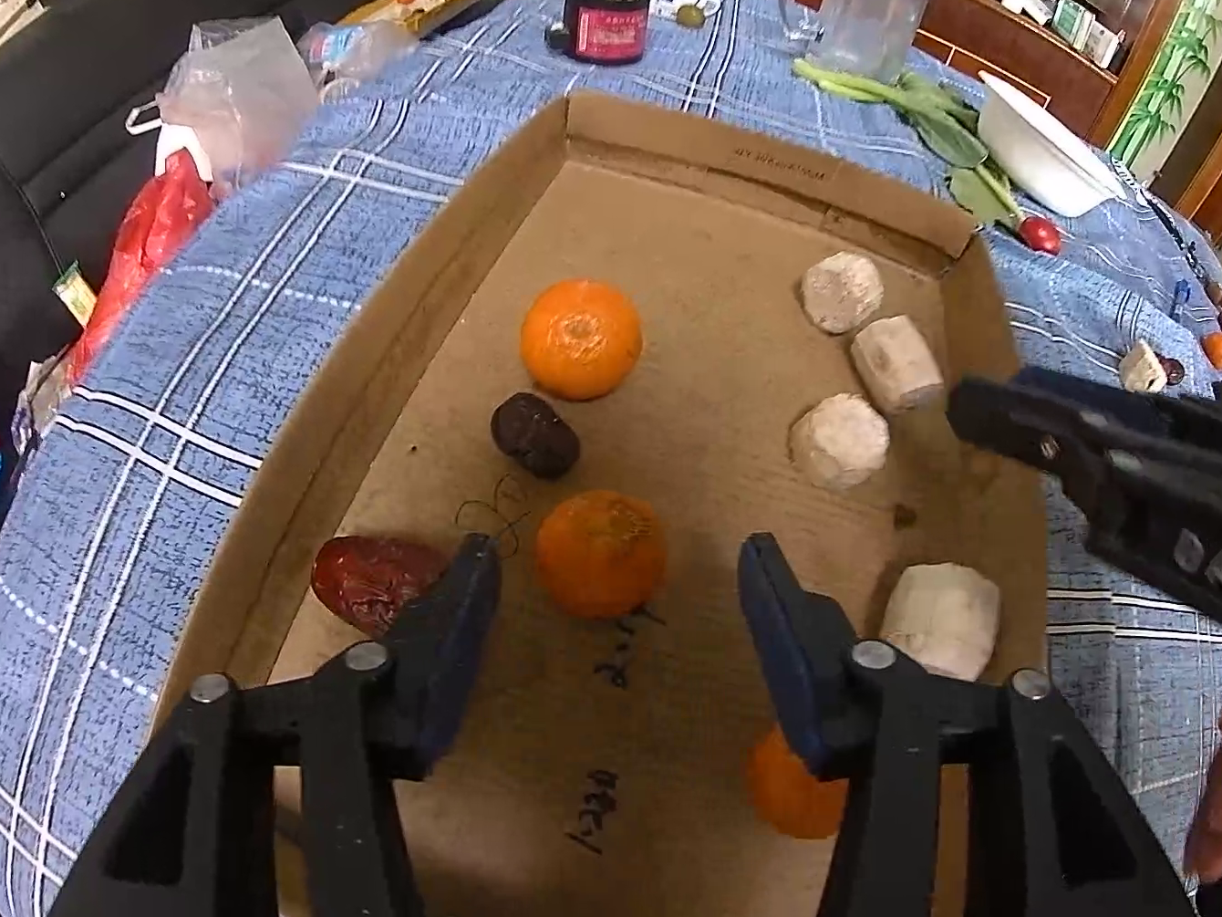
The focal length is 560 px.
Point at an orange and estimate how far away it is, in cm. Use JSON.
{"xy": [579, 329], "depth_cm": 15.9}
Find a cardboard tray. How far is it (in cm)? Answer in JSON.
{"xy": [706, 218], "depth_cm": 24.0}
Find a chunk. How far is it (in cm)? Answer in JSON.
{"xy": [838, 444], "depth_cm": 16.0}
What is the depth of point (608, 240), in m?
0.225
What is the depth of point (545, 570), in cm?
12.8
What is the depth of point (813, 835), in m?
0.095
